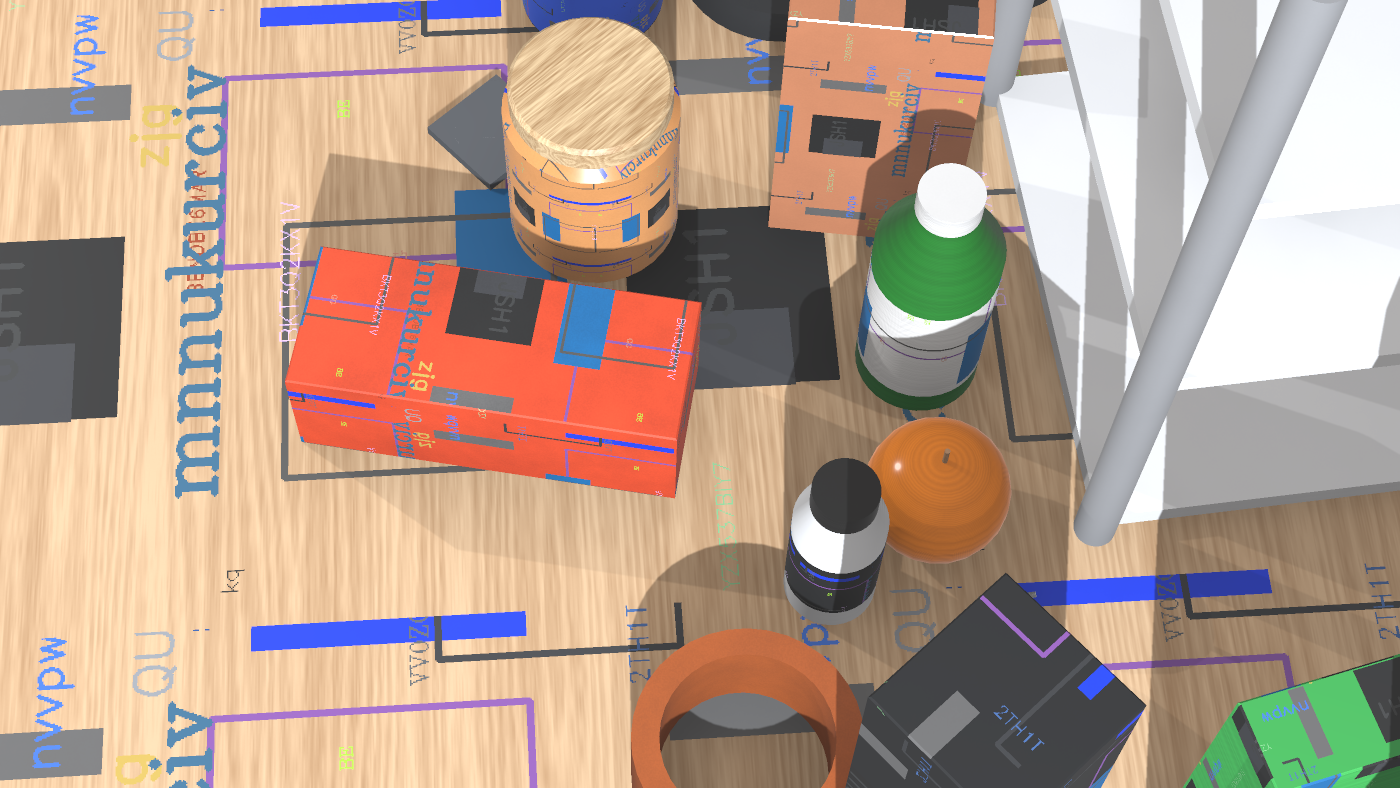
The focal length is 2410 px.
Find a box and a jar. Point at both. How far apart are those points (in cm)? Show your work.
Box: pixel (873, 105), depth ≈ 110.2 cm
Jar: pixel (592, 149), depth ≈ 108.6 cm
Gap in the image plane ≈ 12.9 cm
Depth gap = 110.2 − 108.6 = 1.6 cm
Straight-line distance = √(gap in the image plane² + depth gap²) = √(12.9² + 1.6²) = 13.0 cm
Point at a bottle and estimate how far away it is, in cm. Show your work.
Pixel: (836, 543)
Edges: (790, 532), (883, 550)
Size in the image = √((883 − 790)² + (550 − 532)²) = 95 px
Physical size ≈ 4.1 cm
Distance = focal length × physical size ÷ size in the image = 2410 × 4.1 ÷ 95 = 104.0 cm
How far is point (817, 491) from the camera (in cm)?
102.8
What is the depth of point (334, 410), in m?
1.108
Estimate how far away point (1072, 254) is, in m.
1.190
